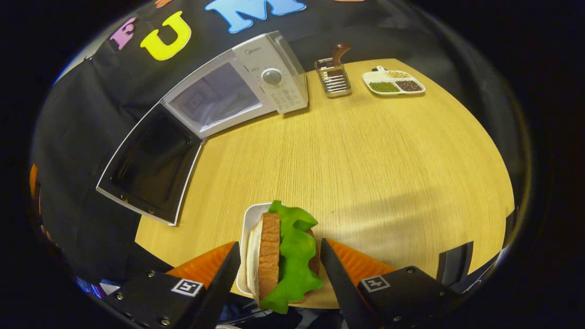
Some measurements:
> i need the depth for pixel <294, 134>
roughly 0.379 m
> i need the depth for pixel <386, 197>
roughly 0.216 m
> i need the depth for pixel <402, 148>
roughly 0.249 m
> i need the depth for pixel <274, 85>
roughly 0.344 m
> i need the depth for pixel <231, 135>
roughly 0.488 m
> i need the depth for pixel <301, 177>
roughly 0.298 m
